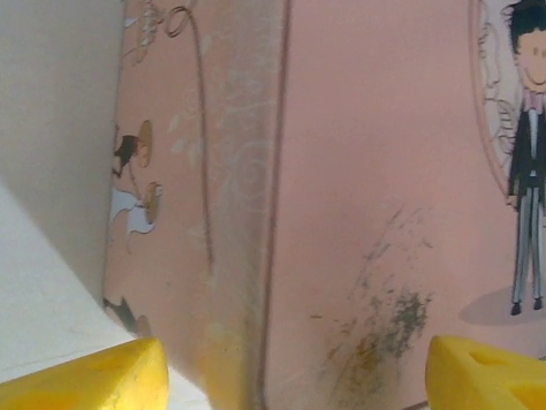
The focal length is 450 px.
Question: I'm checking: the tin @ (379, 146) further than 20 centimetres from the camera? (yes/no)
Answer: No.

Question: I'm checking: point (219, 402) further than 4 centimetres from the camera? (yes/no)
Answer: Yes.

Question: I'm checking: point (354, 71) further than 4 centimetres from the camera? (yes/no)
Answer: Yes.

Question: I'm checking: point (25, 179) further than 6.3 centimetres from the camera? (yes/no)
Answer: Yes.

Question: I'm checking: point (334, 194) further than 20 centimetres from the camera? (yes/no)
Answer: No.

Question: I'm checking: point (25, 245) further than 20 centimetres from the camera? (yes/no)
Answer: No.

